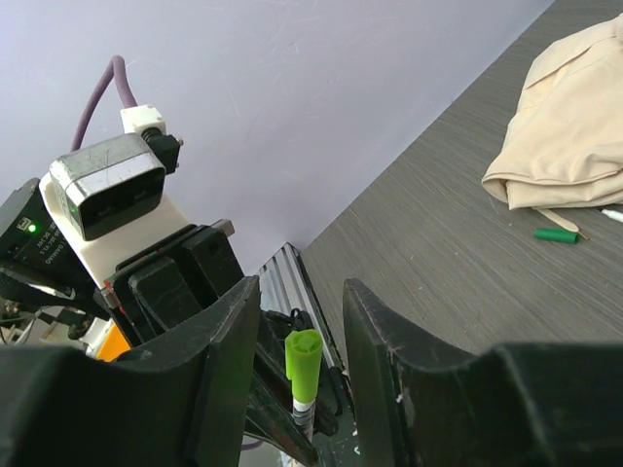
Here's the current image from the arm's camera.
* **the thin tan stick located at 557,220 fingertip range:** 393 mm
